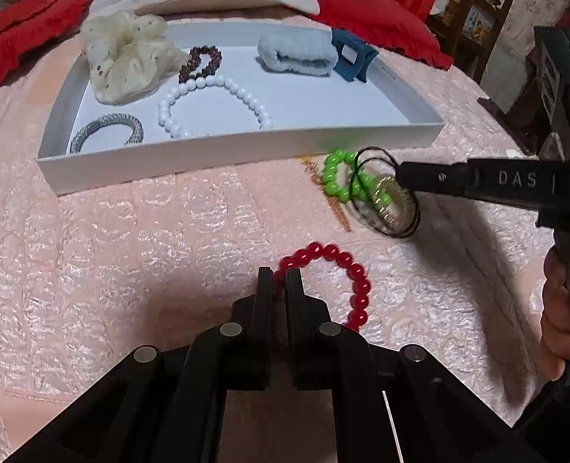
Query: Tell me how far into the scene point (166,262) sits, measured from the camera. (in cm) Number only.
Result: 13.2
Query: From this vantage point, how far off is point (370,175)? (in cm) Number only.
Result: 19.8
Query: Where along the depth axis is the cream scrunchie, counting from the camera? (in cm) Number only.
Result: 17.3
